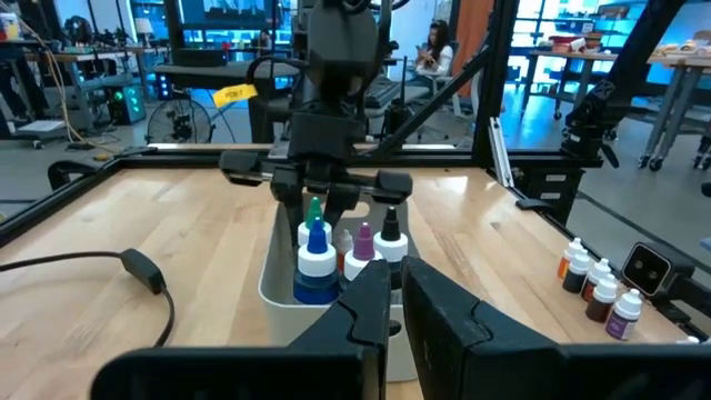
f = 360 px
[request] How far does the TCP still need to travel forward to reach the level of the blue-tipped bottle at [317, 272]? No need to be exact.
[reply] Approximately 13 cm
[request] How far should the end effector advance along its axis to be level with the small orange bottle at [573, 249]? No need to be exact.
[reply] Approximately 26 cm
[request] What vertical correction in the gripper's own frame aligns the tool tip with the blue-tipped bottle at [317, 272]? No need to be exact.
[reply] Down by 8 cm
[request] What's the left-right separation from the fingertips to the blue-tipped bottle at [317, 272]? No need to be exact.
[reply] Left by 4 cm
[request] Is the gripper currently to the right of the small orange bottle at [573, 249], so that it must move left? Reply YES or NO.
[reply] NO
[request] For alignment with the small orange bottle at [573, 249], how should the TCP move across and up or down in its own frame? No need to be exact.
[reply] Right by 23 cm and down by 13 cm
